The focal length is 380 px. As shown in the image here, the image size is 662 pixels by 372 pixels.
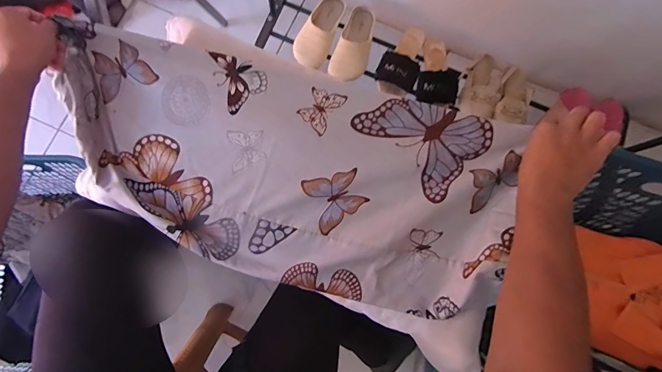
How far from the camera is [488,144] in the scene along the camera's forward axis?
587 millimetres

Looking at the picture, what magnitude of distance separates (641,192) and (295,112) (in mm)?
561

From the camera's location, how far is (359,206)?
58.8 cm

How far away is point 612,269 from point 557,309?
0.496m

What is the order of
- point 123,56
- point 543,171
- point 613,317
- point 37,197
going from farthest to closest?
1. point 37,197
2. point 613,317
3. point 123,56
4. point 543,171

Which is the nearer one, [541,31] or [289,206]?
[289,206]

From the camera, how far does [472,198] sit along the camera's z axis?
590 mm

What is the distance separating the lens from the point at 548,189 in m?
0.460

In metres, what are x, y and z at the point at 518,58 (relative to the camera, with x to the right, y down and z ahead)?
(0.572, -0.394, 1.203)

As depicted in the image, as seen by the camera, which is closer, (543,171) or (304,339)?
(543,171)

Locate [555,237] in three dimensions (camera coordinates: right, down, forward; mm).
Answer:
(225, 52, 400)

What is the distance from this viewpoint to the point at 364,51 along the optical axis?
1071 millimetres

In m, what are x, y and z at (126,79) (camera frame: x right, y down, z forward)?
(-0.324, -0.169, 0.571)

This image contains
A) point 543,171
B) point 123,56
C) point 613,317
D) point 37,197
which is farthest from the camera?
point 37,197

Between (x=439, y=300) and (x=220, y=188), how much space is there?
1.216 ft

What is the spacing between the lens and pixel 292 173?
58.3 cm

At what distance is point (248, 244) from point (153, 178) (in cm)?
18.3

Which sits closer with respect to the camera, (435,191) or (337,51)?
(435,191)

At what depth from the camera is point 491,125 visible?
0.586m

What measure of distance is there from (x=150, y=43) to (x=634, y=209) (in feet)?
2.766

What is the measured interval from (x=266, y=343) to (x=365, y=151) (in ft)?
1.125

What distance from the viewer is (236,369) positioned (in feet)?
1.812

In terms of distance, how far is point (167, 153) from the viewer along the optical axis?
0.577 metres
